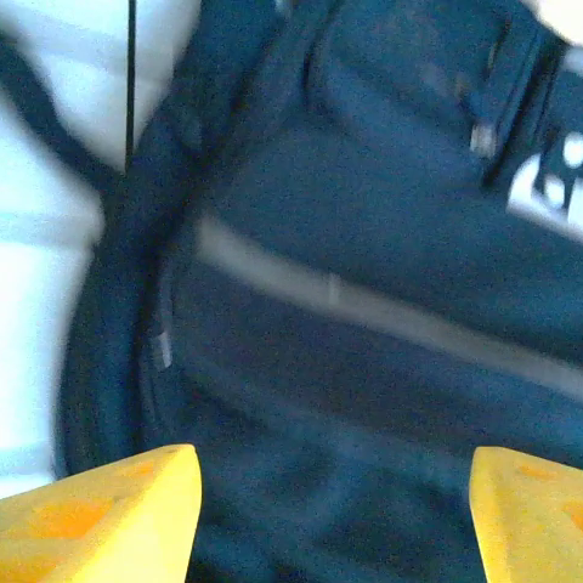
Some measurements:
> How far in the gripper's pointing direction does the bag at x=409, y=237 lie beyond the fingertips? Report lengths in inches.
around 6.2 in
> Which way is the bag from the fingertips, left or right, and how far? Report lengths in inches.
right: 1.5 in
